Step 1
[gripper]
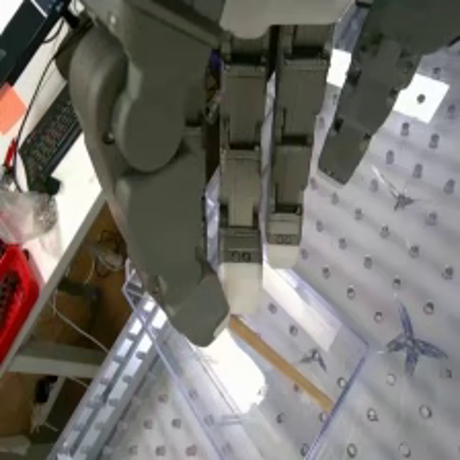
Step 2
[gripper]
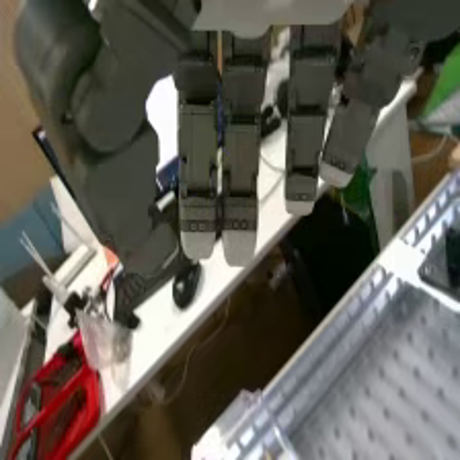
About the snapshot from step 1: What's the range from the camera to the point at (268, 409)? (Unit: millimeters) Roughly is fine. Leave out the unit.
246

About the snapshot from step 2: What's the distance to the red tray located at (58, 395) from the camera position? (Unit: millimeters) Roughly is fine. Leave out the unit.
694

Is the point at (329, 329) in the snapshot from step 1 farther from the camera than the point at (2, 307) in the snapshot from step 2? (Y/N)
N

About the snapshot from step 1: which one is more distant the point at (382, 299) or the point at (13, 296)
point at (13, 296)

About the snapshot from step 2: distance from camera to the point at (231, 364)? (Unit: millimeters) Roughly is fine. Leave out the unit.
1517

